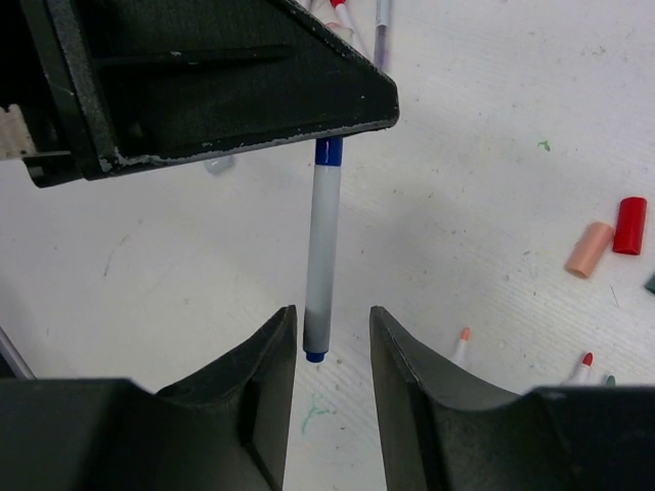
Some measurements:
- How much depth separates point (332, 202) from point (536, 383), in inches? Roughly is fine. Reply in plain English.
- The camera's distance to point (536, 383) is greater than its distance to point (332, 202) by 4 in.
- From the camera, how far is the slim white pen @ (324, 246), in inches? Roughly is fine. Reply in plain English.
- Measured from the camera, the slim white pen @ (324, 246) is 5 in away.
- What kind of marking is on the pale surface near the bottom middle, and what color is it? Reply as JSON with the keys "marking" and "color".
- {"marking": "scribble", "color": "green"}
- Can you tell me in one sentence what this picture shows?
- A white marker with blue ends hangs from a large black gripper above a pale surface scattered with markers and caps, while two dark gripper fingers reach in from the bottom edge.
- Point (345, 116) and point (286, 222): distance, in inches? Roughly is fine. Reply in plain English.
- The Euclidean distance from point (345, 116) to point (286, 222) measures 8 in.
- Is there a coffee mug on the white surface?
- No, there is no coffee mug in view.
